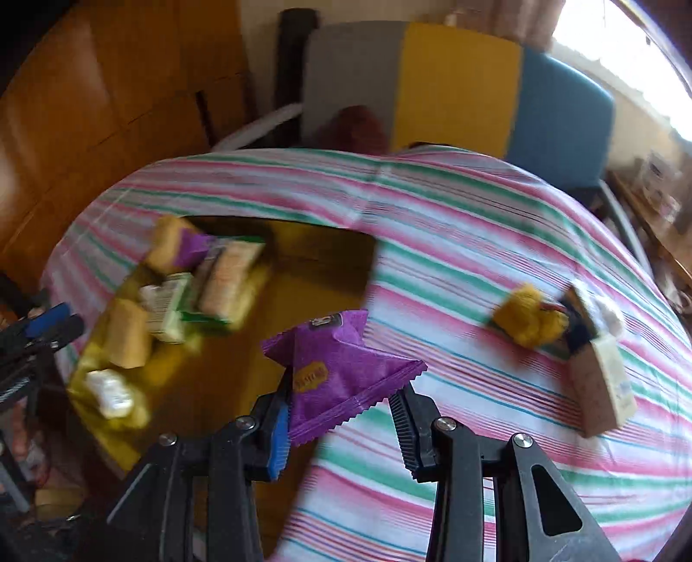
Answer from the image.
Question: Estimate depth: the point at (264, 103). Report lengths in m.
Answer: The camera is 1.112 m from the point at (264, 103).

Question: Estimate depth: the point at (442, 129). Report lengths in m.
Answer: 0.686 m or so.

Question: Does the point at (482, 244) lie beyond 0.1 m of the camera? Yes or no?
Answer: yes

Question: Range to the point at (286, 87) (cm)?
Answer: 82.6 cm or so.

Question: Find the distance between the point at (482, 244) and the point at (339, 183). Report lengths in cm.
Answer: The distance is about 23.2 cm.

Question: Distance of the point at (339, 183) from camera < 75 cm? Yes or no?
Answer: yes

